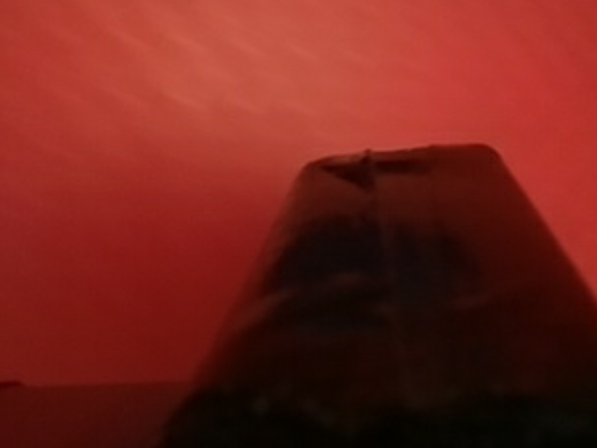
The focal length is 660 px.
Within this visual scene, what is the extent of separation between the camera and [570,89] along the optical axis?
5.82 inches

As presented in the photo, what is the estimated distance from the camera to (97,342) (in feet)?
0.474

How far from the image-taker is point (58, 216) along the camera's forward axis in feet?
0.458

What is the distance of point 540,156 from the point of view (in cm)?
15.0

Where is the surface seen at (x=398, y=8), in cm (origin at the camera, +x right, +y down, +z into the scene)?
(2.1, -4.8, 14.1)

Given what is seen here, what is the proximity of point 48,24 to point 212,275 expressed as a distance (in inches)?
2.39

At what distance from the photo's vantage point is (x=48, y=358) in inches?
5.66

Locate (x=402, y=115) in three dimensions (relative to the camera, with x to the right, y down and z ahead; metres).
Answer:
(0.023, -0.024, 0.144)

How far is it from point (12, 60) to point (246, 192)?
0.174 feet

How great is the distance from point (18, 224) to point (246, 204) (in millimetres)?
46

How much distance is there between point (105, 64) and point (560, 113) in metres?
0.102

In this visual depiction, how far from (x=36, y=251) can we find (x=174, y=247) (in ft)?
0.090

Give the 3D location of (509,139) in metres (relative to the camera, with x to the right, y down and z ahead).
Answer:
(0.049, -0.020, 0.148)

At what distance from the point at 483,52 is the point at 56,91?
9.2 cm

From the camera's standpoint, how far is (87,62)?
136 millimetres

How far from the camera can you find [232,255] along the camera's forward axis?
145 mm

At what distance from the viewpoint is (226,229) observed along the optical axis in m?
0.144

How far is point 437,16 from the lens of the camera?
0.142m
